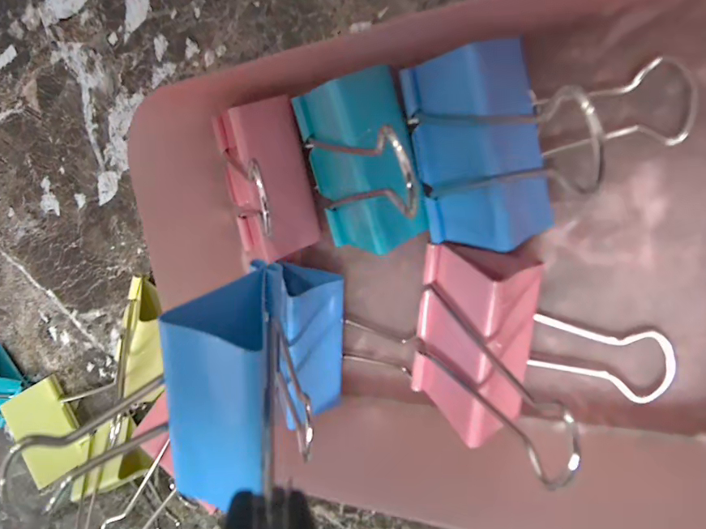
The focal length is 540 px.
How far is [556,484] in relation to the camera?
196mm

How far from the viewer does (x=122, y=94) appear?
215 millimetres

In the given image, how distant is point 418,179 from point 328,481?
0.436ft

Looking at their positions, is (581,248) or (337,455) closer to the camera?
(581,248)

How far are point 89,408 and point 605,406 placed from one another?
251 millimetres

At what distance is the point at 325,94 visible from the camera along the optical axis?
16.0 centimetres

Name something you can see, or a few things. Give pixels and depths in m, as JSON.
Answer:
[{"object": "pink clip", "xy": [477, 340], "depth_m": 0.175}, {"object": "blue clip", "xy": [224, 391], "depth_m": 0.119}, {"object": "translucent pink box", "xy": [688, 484], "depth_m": 0.180}]

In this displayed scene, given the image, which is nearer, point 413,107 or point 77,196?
point 413,107

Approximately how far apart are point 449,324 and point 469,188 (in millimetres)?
46

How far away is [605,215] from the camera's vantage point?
163 millimetres

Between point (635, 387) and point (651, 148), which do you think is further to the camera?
point (635, 387)

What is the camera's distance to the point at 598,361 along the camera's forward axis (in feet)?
0.582

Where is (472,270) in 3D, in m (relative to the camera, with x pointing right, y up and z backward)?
(0.033, -0.001, -0.167)

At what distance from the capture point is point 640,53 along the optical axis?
147 millimetres

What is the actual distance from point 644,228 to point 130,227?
0.196m

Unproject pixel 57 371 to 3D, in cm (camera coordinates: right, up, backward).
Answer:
(-16.9, -5.7, -29.5)

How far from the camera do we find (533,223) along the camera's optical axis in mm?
154

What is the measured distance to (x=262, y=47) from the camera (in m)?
0.184
